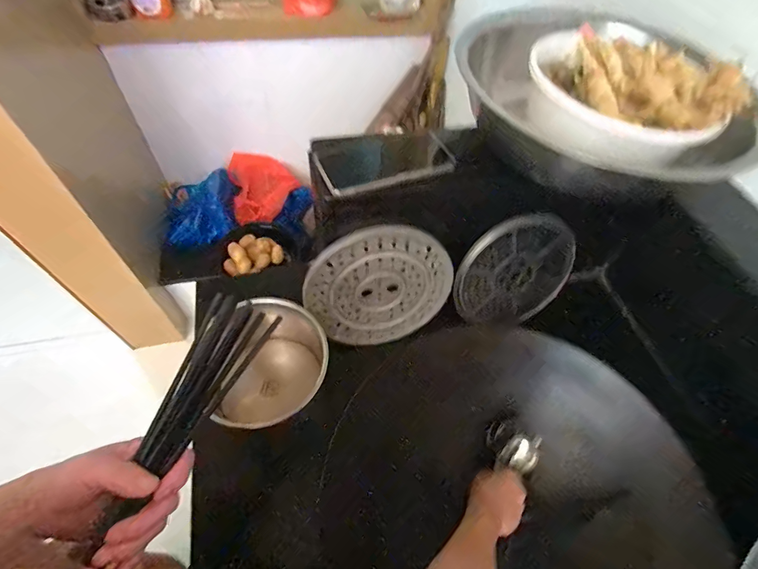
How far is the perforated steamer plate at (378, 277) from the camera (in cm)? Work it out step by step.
Opposite edges: (302, 285), (452, 285)
Actual size ≈ 22.6 cm
Size in the image = 452 − 302 = 150 px
Focal length ≈ 380 px
Depth = focal length × actual size ÷ size in the image = 380 × 22.6 ÷ 150 = 57.3 cm
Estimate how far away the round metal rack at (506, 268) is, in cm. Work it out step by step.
Opposite edges: (458, 267), (573, 267)
Actual size ≈ 18.9 cm
Size in the image = 573 − 458 = 115 px
Depth = focal length × actual size ÷ size in the image = 380 × 18.9 ÷ 115 = 62.5 cm
